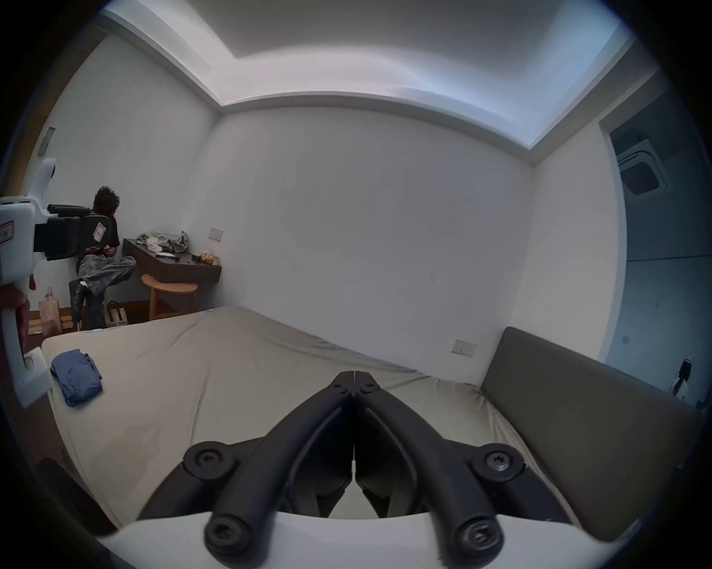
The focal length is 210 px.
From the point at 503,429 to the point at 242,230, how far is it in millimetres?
2226

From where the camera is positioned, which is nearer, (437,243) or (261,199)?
(437,243)

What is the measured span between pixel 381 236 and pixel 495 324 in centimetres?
102.7

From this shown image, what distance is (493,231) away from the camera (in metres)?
1.267

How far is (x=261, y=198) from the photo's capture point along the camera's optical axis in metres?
1.500

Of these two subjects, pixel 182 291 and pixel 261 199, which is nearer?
pixel 182 291

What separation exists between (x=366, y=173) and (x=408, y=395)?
146.0cm

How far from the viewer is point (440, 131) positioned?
1.287 m

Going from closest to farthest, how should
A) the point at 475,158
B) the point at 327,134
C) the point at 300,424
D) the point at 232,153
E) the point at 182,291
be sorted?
the point at 300,424 → the point at 182,291 → the point at 475,158 → the point at 327,134 → the point at 232,153

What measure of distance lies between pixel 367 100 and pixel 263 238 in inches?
54.69

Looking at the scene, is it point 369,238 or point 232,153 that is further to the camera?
point 232,153

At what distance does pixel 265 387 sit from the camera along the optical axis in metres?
0.736

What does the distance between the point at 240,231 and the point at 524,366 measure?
221.0 centimetres

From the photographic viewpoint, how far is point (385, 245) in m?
1.382

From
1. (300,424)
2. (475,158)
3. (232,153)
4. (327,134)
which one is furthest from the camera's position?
(232,153)

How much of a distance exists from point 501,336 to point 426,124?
172.3 cm

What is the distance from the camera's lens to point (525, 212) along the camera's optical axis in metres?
1.216

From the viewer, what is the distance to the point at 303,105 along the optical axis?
4.686ft

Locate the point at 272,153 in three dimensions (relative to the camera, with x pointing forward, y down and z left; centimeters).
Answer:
(148.1, -112.7, 72.0)

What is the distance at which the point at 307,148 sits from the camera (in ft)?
4.712

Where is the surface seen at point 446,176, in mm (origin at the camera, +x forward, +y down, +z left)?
(1302, -786, -652)

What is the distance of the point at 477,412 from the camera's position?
0.934 metres

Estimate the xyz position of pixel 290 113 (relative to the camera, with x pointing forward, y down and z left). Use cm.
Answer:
(145.1, -157.2, 59.9)
